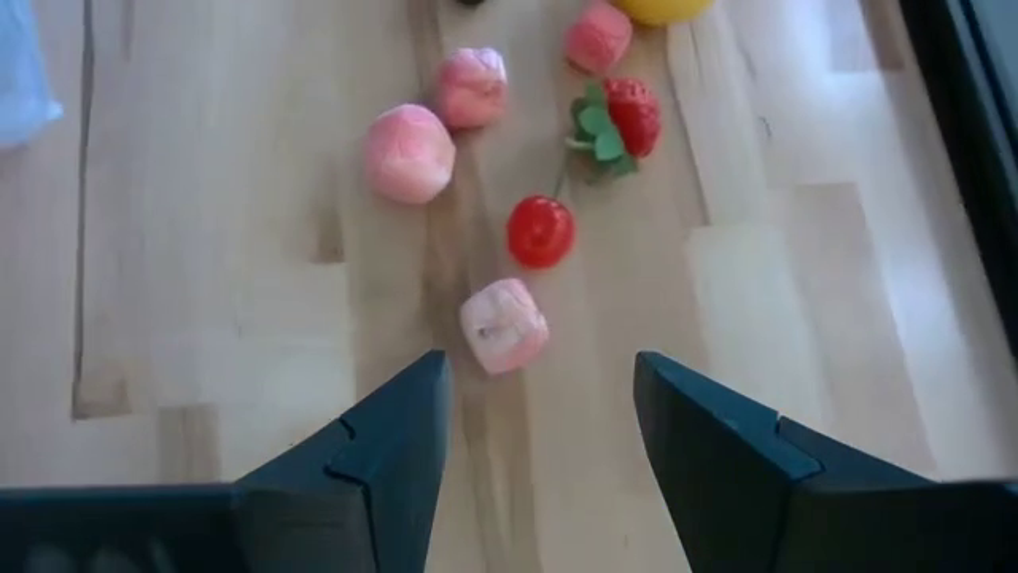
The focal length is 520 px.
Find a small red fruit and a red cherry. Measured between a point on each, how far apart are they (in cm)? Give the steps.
Small red fruit: at (633, 110), depth ≈ 18.7 cm
Red cherry: at (538, 228), depth ≈ 18.1 cm
Difference across the image ≈ 5.6 cm
Depth difference = 18.7 − 18.1 = 0.6 cm
Distance = √(difference across the image² + depth difference²) = √(5.6² + 0.6²) = 5.6 cm
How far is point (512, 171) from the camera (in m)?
0.204
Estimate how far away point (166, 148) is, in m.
0.185
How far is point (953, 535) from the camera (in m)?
0.041
